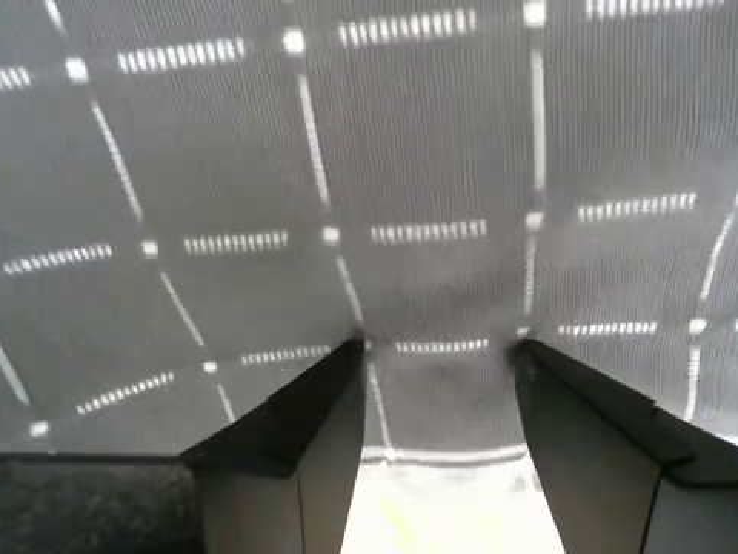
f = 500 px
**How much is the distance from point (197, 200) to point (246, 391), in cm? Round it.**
They're about 5cm apart.

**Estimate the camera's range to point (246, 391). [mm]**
About 119mm.

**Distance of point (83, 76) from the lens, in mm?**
87mm or so.

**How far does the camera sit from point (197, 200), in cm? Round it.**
Estimated at 10cm.

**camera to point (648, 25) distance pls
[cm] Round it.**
It's 8cm away.

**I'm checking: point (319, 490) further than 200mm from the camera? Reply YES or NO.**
NO

